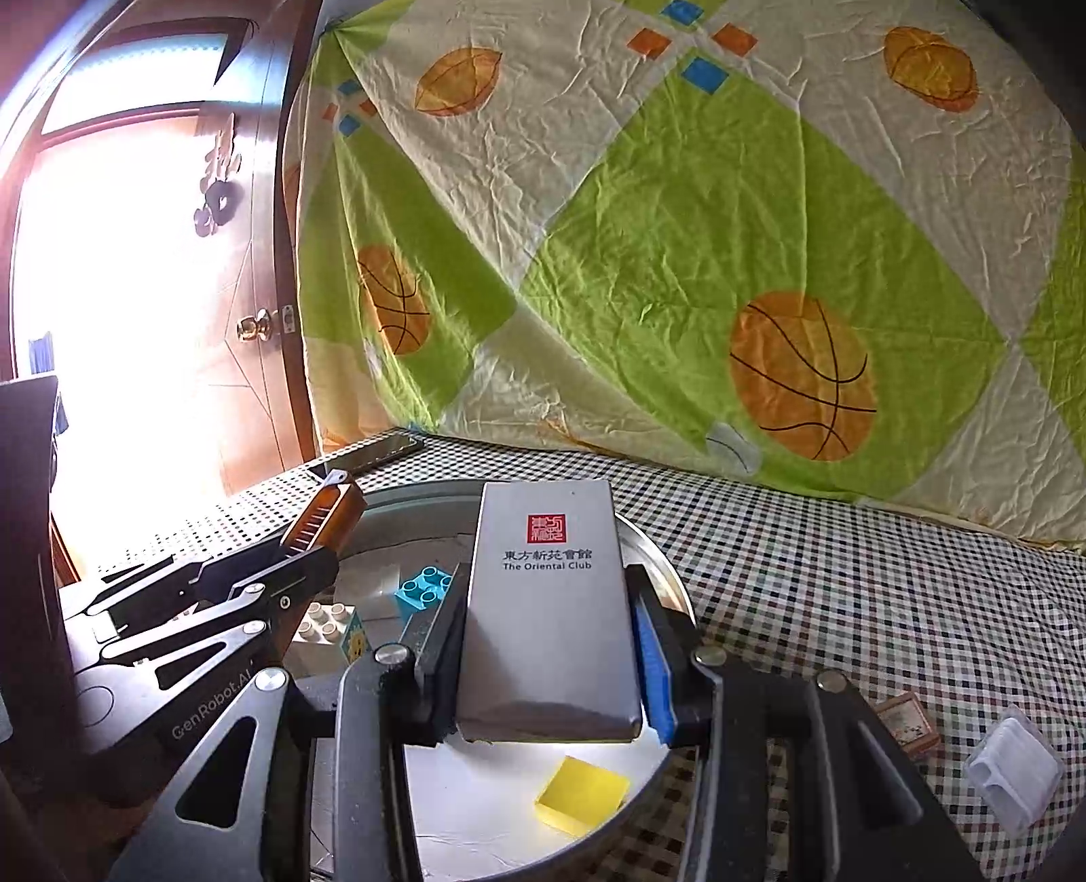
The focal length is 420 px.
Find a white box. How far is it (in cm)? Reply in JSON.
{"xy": [548, 669], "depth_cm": 8.7}
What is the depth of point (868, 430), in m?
0.312
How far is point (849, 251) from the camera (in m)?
0.260
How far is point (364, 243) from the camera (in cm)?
50.0
